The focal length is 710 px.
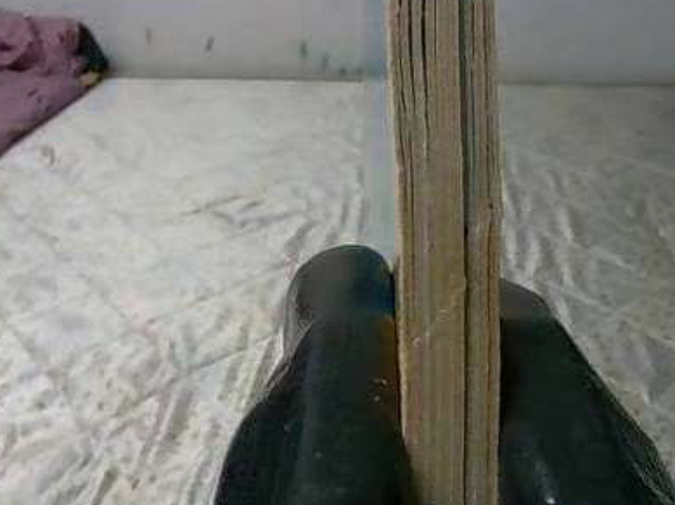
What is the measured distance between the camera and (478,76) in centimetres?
6.5

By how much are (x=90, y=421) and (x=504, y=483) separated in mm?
623

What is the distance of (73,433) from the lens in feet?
2.01

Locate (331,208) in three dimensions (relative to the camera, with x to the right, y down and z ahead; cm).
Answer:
(-0.8, -5.9, 94.1)

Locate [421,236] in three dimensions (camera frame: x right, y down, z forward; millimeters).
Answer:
(8, -2, 65)

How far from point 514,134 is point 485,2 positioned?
112.8cm

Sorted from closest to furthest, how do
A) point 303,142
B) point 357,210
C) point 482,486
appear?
point 482,486, point 357,210, point 303,142

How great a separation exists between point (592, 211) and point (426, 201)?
0.92m

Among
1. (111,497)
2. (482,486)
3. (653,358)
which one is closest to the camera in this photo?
(482,486)

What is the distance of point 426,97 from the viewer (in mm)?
66

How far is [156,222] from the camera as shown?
92.4cm

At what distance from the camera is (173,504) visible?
54.5 cm

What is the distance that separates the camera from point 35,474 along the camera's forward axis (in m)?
0.58

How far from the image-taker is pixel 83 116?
125.6cm

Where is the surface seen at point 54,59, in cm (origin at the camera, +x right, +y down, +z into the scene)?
(-52.0, -35.6, 131.5)

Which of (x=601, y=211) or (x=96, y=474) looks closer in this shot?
(x=96, y=474)

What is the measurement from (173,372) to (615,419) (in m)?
0.64

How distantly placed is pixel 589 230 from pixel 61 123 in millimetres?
888

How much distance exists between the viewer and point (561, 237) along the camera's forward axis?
0.87 meters

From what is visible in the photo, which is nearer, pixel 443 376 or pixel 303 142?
pixel 443 376

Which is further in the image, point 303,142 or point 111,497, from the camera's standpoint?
point 303,142

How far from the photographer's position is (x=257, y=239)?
0.88 meters

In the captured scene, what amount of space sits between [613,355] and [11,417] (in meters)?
0.56
